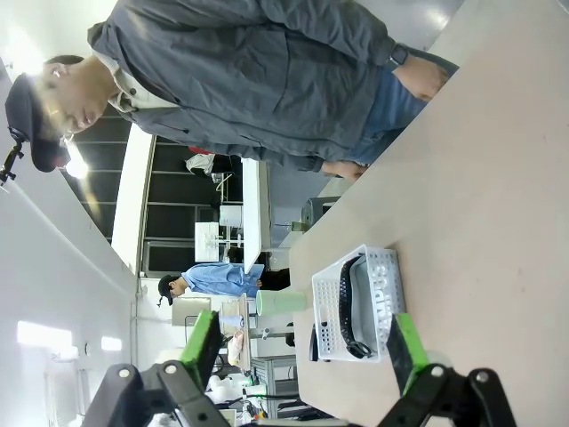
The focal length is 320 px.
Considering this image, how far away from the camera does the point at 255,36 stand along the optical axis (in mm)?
539

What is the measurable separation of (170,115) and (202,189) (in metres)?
5.106

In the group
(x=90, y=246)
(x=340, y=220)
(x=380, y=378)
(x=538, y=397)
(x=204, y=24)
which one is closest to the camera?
(x=538, y=397)

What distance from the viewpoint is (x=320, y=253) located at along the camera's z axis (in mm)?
945

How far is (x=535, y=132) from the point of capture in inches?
11.33

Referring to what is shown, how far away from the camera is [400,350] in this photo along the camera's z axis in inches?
4.47

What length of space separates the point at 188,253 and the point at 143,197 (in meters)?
1.230

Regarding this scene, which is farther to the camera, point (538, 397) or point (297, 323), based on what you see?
point (297, 323)

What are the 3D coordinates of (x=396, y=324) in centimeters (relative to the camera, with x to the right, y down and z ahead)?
(4.6, 4.3, 12.3)

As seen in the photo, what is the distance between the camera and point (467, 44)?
123.1 centimetres

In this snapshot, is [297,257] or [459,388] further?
[297,257]

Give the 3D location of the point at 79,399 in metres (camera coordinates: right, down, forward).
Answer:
(-2.018, 1.766, 2.354)

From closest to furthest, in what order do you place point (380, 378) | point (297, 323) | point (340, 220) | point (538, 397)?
1. point (538, 397)
2. point (380, 378)
3. point (340, 220)
4. point (297, 323)

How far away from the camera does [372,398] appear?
0.612 metres

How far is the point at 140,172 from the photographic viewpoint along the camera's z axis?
518.0 centimetres

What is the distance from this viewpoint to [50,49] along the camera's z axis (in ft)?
10.010

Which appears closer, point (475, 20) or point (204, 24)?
point (204, 24)

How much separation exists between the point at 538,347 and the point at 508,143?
9.90 inches

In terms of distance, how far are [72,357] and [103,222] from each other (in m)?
2.735

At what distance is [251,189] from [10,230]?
1.874 meters

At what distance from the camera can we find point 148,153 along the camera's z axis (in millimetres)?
5307

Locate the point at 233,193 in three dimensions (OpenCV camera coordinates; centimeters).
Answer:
(-82.6, -42.2, 509.9)

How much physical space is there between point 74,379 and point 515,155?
11.439 ft
